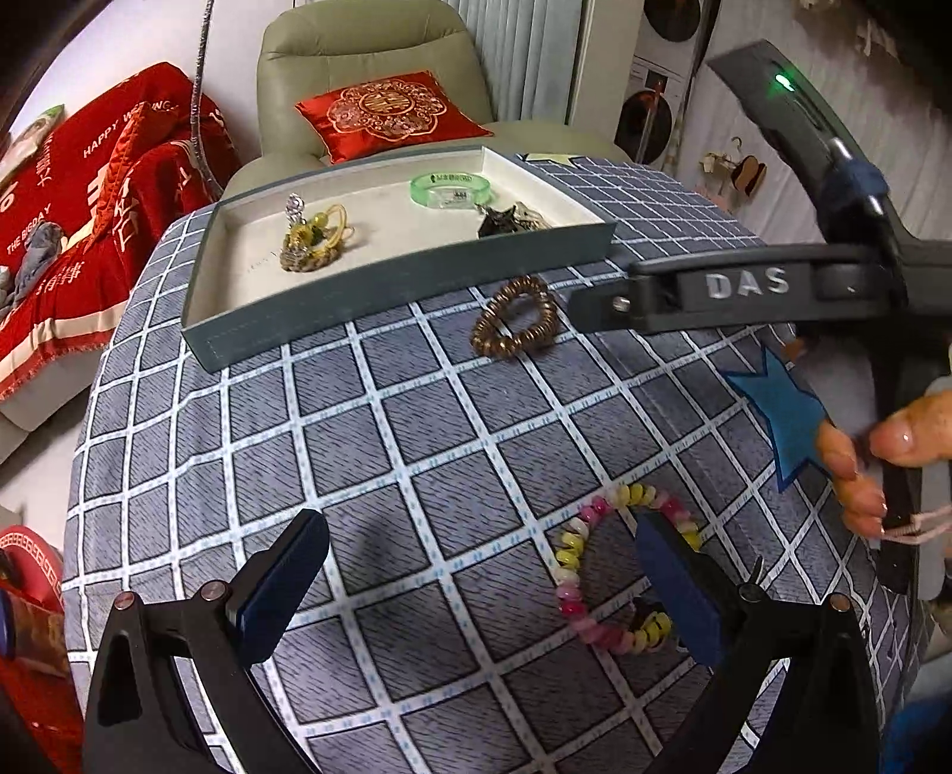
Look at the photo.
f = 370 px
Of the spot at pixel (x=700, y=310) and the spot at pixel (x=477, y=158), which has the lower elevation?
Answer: the spot at pixel (x=477, y=158)
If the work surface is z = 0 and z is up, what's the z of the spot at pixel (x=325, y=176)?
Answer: about 2.6 centimetres
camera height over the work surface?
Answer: about 13.9 centimetres
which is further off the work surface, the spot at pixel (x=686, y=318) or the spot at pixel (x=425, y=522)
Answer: the spot at pixel (x=686, y=318)
